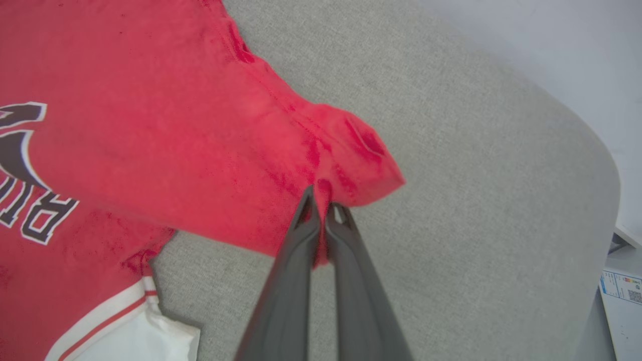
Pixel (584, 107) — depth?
Somewhere near 38.8 centimeters.

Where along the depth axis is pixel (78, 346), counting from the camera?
About 16.1 centimeters.

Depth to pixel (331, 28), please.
22.2 centimeters from the camera.

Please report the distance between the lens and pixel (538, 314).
Looks like 22.4 centimeters.

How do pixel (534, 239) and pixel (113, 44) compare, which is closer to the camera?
It looks like pixel (113, 44) is nearer.

